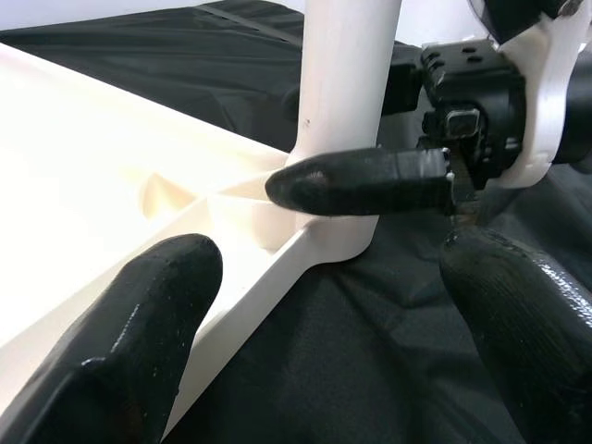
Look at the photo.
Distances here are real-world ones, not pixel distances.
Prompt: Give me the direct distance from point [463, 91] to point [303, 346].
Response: About 0.114 meters apart.

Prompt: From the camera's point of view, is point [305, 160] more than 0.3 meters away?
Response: No.

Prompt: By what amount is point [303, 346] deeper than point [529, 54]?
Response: Approximately 0.026 meters.

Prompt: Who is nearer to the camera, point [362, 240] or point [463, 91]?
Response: The closer one is point [463, 91].

